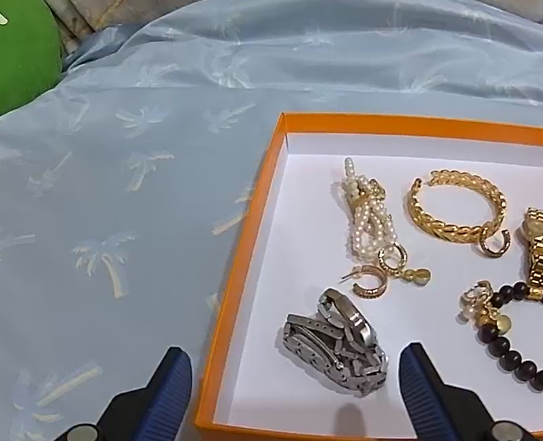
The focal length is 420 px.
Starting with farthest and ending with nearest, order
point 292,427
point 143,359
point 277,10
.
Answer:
1. point 277,10
2. point 143,359
3. point 292,427

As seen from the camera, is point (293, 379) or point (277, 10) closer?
point (293, 379)

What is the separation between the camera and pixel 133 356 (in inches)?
6.64

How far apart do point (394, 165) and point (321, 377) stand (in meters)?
0.158

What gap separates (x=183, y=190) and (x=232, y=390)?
0.146 metres

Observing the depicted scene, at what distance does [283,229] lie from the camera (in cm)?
22.5

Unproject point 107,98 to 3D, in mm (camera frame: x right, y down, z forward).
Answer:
(-164, -123, 385)

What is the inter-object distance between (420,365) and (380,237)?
11.0 centimetres

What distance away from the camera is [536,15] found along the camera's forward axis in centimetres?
39.9

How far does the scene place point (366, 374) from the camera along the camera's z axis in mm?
145

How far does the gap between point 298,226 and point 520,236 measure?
125mm

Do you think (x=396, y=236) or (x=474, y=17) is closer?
(x=396, y=236)

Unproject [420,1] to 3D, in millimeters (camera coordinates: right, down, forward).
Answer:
(144, -220, 358)

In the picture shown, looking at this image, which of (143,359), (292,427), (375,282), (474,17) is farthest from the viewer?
(474,17)

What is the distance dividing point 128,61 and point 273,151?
27.9 cm

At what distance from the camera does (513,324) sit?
16.3 cm

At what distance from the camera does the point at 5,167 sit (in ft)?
1.053

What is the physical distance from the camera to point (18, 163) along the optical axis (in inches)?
12.73

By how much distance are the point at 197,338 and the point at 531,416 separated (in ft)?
0.468

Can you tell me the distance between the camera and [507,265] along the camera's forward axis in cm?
18.9

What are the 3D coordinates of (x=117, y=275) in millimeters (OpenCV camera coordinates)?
(-81, 28, 209)

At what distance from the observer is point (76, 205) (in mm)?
264

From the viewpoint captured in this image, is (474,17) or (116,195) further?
(474,17)
